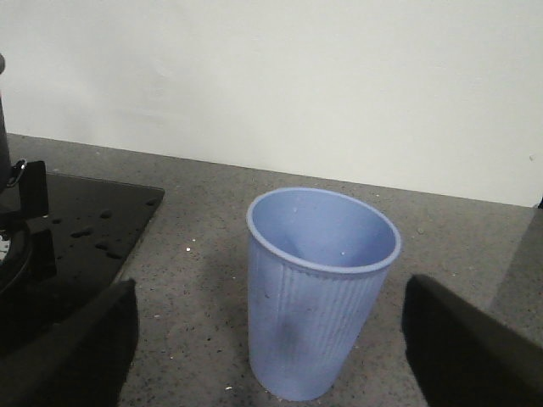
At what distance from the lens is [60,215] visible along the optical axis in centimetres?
37.1

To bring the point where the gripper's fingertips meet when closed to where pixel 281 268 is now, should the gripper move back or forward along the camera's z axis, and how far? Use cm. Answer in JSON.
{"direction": "forward", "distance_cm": 7.8}

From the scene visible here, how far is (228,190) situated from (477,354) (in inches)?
15.97

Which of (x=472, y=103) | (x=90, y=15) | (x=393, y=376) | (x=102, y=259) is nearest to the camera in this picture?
(x=393, y=376)

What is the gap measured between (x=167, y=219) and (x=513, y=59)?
419 millimetres

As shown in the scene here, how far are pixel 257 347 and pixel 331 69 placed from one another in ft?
1.12

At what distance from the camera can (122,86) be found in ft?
1.60

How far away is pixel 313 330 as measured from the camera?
0.683ft

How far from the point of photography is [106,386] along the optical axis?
0.09 metres

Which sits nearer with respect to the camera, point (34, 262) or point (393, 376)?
point (393, 376)

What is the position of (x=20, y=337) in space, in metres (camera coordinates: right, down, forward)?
(-0.153, 0.086, 0.252)

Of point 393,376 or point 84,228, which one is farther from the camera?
point 84,228

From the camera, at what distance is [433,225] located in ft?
1.54

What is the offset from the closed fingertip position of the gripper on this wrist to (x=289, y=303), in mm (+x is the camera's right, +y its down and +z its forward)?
(7, 21, 86)

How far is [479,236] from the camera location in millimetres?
462

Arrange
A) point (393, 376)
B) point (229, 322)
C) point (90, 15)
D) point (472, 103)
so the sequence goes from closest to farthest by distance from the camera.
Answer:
point (393, 376) → point (229, 322) → point (90, 15) → point (472, 103)

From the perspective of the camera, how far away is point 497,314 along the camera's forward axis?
13.69 inches

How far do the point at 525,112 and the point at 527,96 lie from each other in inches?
0.78

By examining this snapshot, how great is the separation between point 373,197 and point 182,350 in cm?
31.7

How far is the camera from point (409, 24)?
0.46 metres

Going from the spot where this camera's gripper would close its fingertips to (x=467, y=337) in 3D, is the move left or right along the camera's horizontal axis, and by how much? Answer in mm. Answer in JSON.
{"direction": "right", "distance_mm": 38}

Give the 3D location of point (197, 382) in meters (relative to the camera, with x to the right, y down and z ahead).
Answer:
(-0.046, 0.112, 0.248)

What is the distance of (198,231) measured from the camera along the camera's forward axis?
393 mm

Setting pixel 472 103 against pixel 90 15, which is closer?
pixel 90 15

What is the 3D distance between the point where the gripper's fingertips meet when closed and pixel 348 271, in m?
0.08

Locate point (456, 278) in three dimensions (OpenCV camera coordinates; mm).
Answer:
(168, 77, 386)

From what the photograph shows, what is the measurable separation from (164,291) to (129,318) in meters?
0.22
